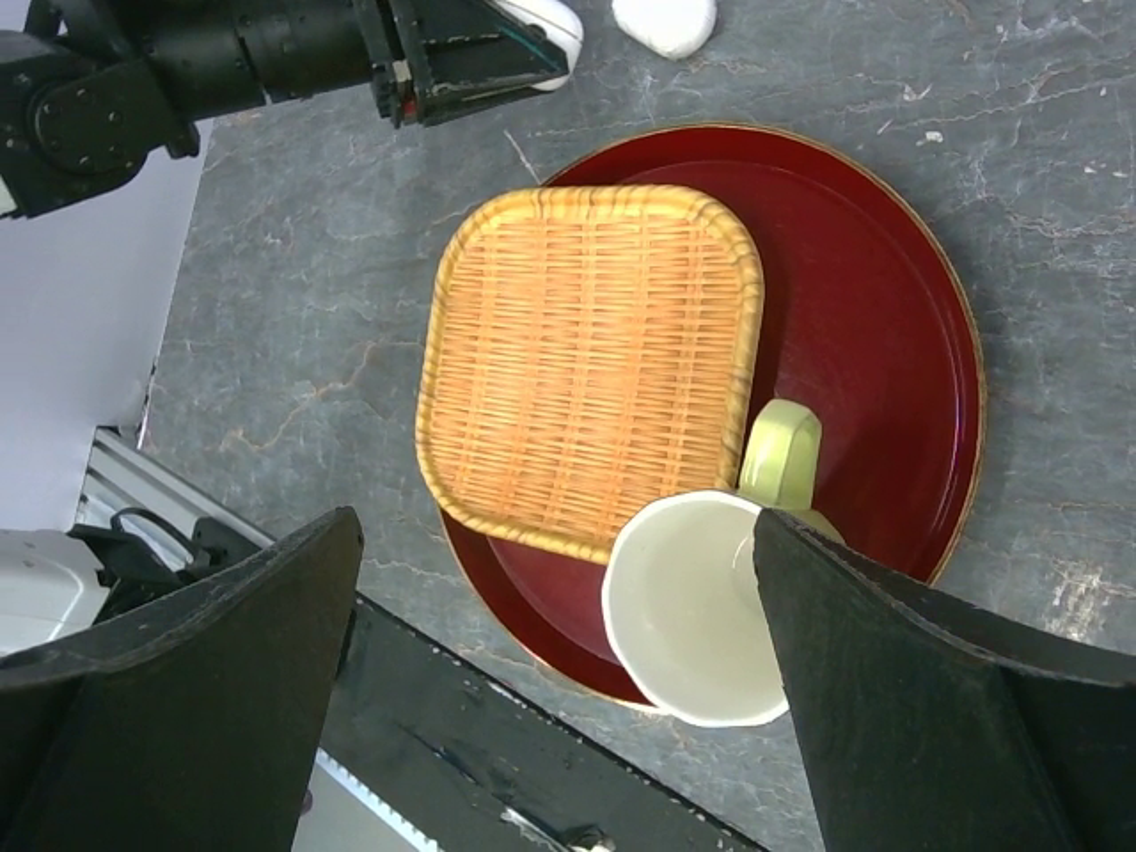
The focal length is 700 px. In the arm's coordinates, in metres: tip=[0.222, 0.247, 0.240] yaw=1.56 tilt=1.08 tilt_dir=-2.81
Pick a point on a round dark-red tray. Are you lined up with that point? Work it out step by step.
Round dark-red tray: pixel (888, 267)
Where the gripper would land, going straight down: (727, 517)
Offset right in the image ≈ 0.047 m
Offset up in the image ≈ 0.115 m
Image right, in the arm's axes = (cos(yaw), sin(yaw)) = (cos(1.56), sin(1.56)) = (0.011, 1.000)
Image up, in the arm's axes = (-sin(yaw), cos(yaw)) = (-1.000, 0.011)
Move = offset right × image right + offset up × image up = 0.047 × (0.011, 1.000) + 0.115 × (-1.000, 0.011) = (-0.114, 0.048) m
New position = tip + move = (0.222, 0.247) + (-0.114, 0.048) = (0.108, 0.295) m
Length of the move = √((-0.114)² + 0.048²) = 0.124 m
Lined up (within 0.02 m)? 0.124 ≥ 0.02, so no
